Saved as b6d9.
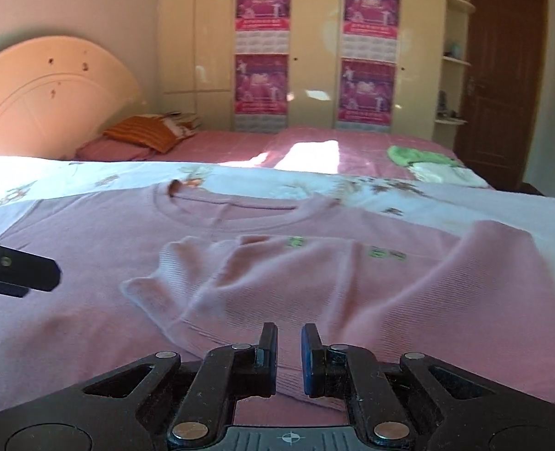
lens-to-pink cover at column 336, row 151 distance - 58 inches
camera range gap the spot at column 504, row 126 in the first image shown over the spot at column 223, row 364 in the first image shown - 96 inches
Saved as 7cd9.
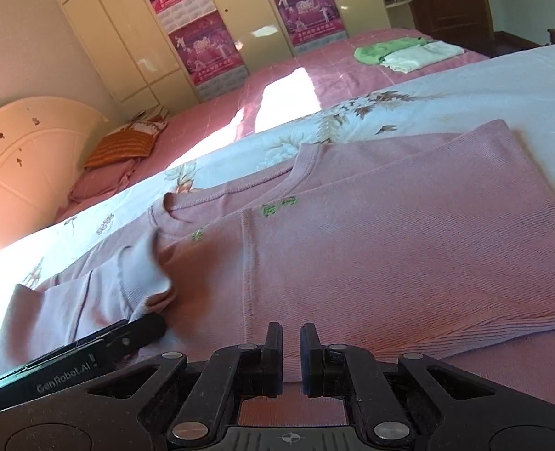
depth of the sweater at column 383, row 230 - 9 inches
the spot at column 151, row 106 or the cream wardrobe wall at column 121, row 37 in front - the cream wardrobe wall at column 121, row 37
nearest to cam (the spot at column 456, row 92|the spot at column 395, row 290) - the spot at column 395, row 290
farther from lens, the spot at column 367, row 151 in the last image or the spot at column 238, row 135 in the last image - the spot at column 238, row 135 in the last image
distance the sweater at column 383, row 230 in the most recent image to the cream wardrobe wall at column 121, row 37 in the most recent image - 99 inches
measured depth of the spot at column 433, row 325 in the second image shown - 7 inches
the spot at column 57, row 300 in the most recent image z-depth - 13 inches
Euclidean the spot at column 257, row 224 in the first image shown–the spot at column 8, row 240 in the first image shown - 11 inches
